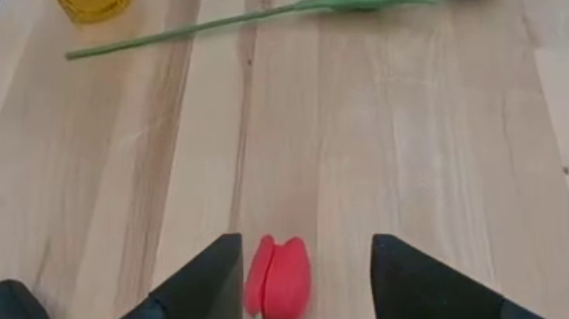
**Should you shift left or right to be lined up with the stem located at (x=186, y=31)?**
left

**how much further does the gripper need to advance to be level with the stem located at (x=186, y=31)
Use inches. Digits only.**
11.8

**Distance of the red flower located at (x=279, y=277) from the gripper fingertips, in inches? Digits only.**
5.8

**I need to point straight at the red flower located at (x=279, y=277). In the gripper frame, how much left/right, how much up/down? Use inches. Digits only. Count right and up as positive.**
[-0.1, -3.3]

